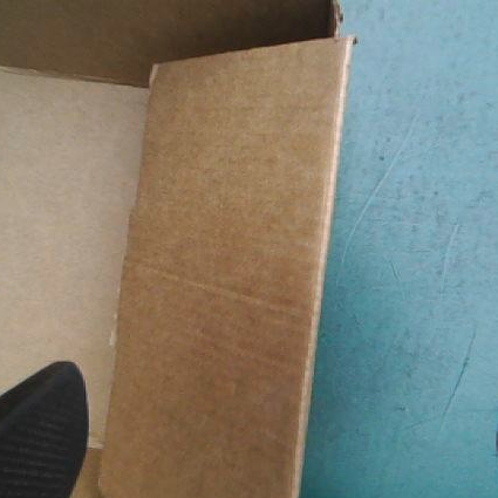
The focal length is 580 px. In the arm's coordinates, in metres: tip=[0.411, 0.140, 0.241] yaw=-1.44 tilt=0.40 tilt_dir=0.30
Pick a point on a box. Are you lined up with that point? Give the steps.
Box: pixel (35, 100)
Spot straight below the gripper: (301, 375)
Error right in the image ~ -0.138 m
Error up in the image ~ 0.110 m
Image right, in the arm's axes = (cos(yaw), sin(yaw)) = (cos(-1.44), sin(-1.44)) = (0.130, -0.991)
Image up, in the arm's axes = (-sin(yaw), cos(yaw)) = (0.991, 0.130)
Move = error right * image right + error up * image up = -0.138 * (0.130, -0.991) + 0.110 * (0.991, 0.130) = (0.091, 0.151) m
Target = tip + move = (0.411, 0.140) + (0.091, 0.151) = (0.502, 0.291) m
Length of the move = sqrt(0.091**2 + 0.151**2) = 0.176 m
Lined up (within 0.02 m)? 0.176 >= 0.02, so no
